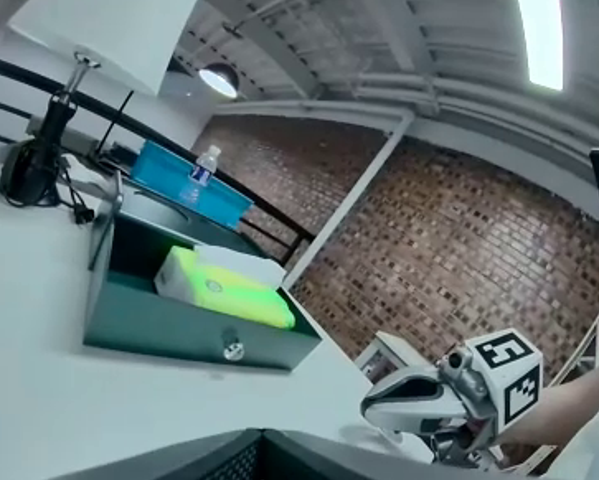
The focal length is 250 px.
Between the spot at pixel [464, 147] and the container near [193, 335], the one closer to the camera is the container near [193, 335].
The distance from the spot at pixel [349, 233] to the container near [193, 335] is 2.2 m.
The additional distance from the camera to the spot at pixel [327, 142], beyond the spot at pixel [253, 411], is 2.8 m.
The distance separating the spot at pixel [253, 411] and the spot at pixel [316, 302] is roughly 2.1 m.
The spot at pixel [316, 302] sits 2.2 m from the camera.
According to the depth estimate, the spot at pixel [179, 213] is 0.3 m from the camera.
